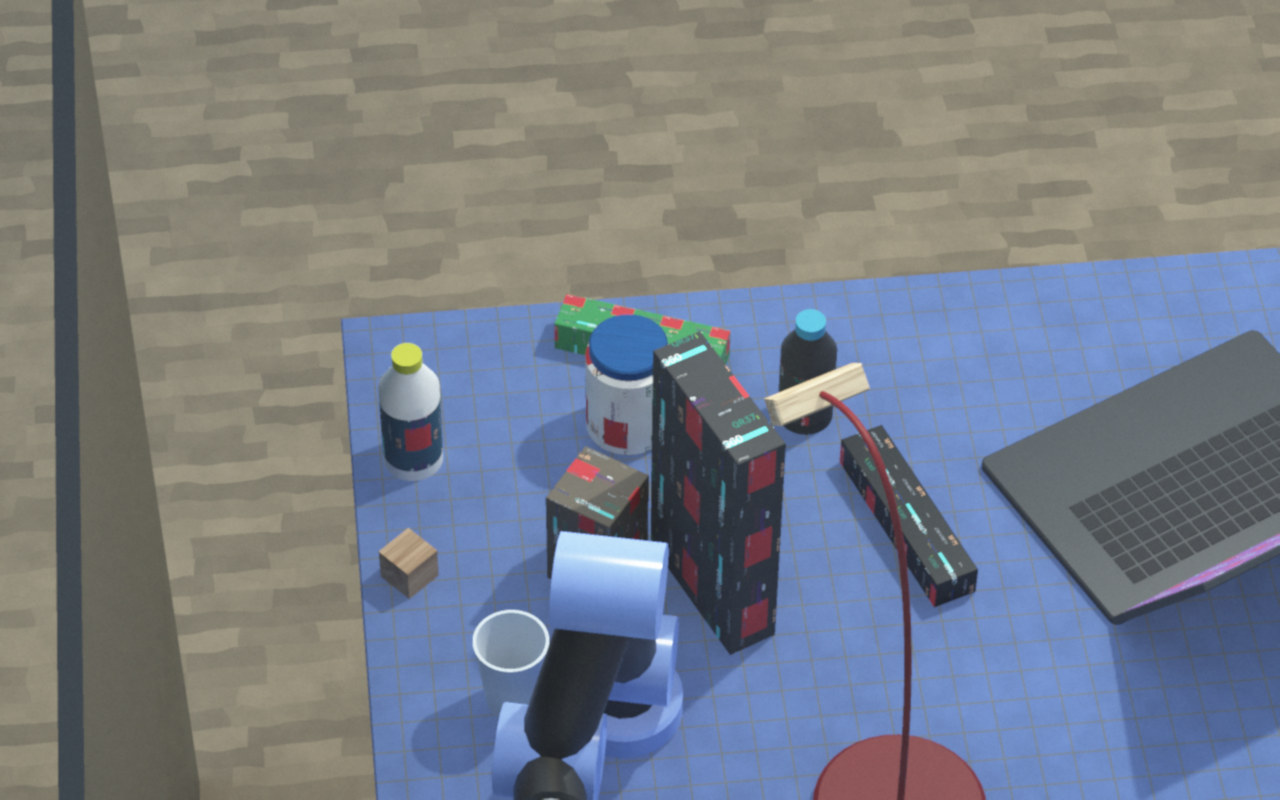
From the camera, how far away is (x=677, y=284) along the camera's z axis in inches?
199.44

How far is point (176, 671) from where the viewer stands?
423.2 centimetres

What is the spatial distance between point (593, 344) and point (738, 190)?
149.5cm

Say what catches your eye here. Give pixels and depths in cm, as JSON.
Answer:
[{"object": "block", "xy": [408, 563], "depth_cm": 364.9}, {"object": "cup", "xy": [509, 656], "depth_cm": 358.5}]

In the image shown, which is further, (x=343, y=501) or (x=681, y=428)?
(x=343, y=501)

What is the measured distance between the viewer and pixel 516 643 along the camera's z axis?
140.62 inches

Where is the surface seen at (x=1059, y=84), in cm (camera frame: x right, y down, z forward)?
(59.6, -44.8, 531.4)

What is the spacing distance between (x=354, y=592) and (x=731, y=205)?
2.717ft

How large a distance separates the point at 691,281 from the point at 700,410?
5.362 ft

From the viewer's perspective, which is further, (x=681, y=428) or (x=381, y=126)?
(x=381, y=126)

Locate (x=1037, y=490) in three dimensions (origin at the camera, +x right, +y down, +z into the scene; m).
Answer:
(0.398, 0.091, 3.749)

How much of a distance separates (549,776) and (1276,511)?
32.98 inches

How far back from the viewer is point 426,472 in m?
3.76

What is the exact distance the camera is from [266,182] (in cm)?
518.2

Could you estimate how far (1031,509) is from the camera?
3.73 meters

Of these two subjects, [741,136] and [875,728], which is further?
[741,136]

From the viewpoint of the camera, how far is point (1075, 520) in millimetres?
3725

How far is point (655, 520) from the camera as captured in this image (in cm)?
367.4
